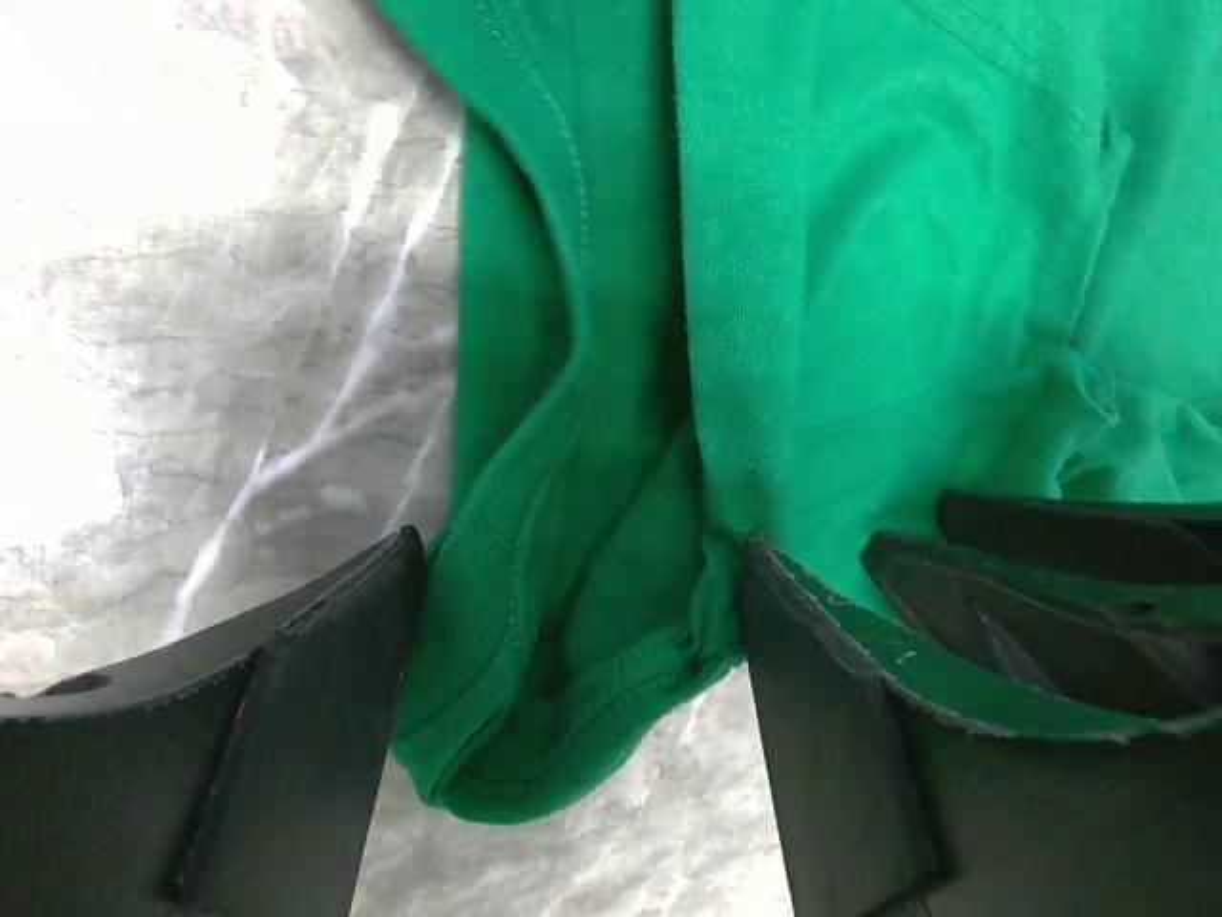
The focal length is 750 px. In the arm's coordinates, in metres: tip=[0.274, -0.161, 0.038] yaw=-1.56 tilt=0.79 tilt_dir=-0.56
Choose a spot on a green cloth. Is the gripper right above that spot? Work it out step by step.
Green cloth: at (795, 304)
Where the gripper would land: (544, 528)
Offset right in the picture ≈ 0.054 m
Offset up in the picture ≈ 0.047 m
Picture right, in the arm's axes = (cos(yaw), sin(yaw)) = (cos(-1.56), sin(-1.56)) = (0.011, -1.000)
Picture up, in the arm's axes = (-sin(yaw), cos(yaw)) = (1.000, 0.011)
Move = offset right × picture right + offset up × picture up = 0.054 × (0.011, -1.000) + 0.047 × (1.000, 0.011) = (0.048, -0.053) m
Target = tip + move = (0.274, -0.161) + (0.048, -0.053) = (0.322, -0.214) m
Distance to move = √(0.048² + (-0.053)²) = 0.072 m
Lined up (within 0.02 m)? 0.072 ≥ 0.02, so no
